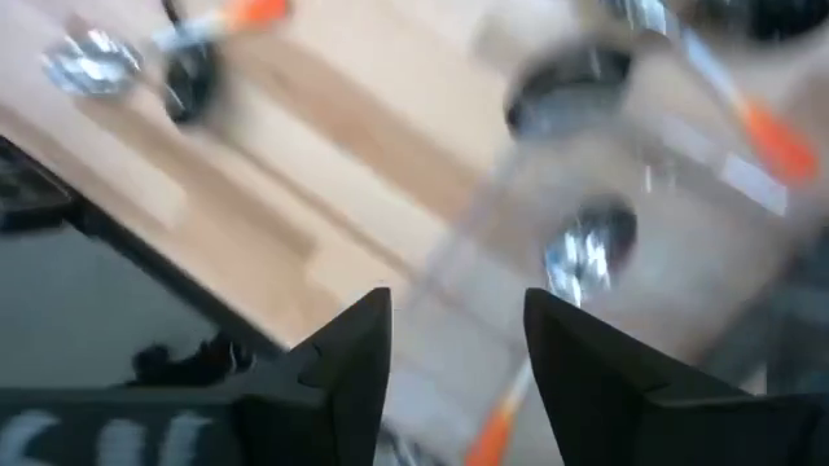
How far forward is the shiny bowl at (588,250), measured from the fingertips along where the gripper points in inches?
Answer: 4.9 in
to reach the orange handle at (786,154) the gripper should move how much each direction in its frame
Answer in inches.
Answer: right by 7.3 in, up by 0.7 in, forward by 5.0 in
Which way must you shift to be aligned with the shiny bowl at (588,250): left or right?
Answer: right
